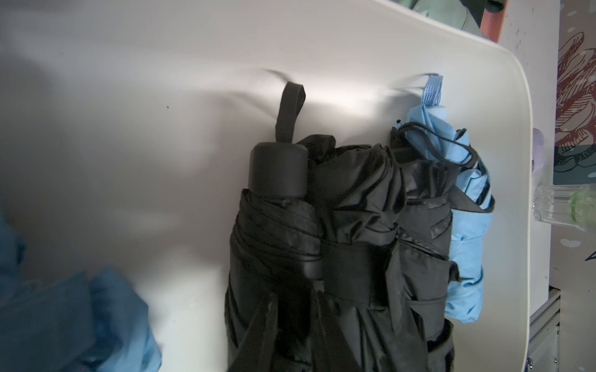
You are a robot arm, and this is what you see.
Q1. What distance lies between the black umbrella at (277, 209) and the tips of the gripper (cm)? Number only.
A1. 4.0

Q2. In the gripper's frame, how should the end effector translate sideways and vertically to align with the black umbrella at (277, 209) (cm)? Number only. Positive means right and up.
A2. [-0.7, 3.7]

